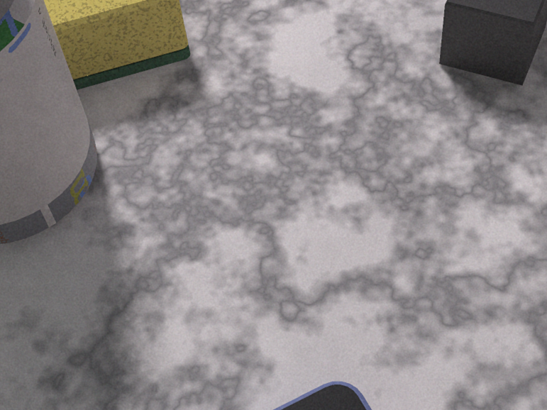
How far apart, point to point, are the spot at (x=47, y=93) and the cube near (x=494, y=32) in inches?
7.2 inches.
Can you tell how far the cube near (x=494, y=32) is from the camera in inches?
15.5 inches.
Say which is more distant from the camera: the spot at (x=113, y=292) or the spot at (x=18, y=38).
The spot at (x=113, y=292).
Please tell me the depth of the spot at (x=13, y=134) as seen from the camera. In inches, please.
13.2 inches.
